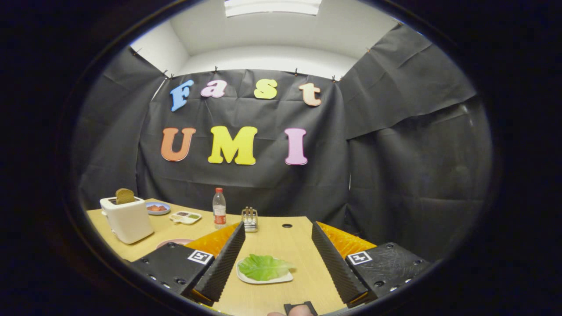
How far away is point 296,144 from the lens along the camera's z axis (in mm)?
1046

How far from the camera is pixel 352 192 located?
0.933 metres

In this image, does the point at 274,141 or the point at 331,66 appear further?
the point at 331,66

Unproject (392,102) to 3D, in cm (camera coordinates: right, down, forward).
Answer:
(62.4, -37.9, 57.0)

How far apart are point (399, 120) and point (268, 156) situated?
909 millimetres

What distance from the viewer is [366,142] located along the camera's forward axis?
842mm

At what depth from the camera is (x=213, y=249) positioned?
0.251 feet

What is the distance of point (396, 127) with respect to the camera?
57.8 cm

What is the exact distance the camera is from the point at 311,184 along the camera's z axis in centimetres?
103.6

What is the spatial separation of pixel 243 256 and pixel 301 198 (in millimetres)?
724

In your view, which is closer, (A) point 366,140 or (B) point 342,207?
(A) point 366,140

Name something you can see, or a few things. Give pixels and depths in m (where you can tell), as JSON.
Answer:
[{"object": "pink plate", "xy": [176, 241]}, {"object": "white toaster", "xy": [127, 218]}, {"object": "small white tray", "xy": [284, 278]}, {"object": "red cap", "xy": [219, 190], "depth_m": 0.590}, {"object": "small metal rack", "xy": [250, 219], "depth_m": 0.592}, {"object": "white divided dish", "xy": [185, 217], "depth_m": 0.562}]

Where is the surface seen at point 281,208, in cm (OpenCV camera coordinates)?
(-3.0, 41.7, 100.0)

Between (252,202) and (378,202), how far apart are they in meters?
0.845

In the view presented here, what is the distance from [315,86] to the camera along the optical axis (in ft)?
3.664

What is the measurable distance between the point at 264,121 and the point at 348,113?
69.4cm

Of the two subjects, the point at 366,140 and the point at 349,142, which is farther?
the point at 349,142

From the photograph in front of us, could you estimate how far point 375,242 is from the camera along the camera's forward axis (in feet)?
1.846
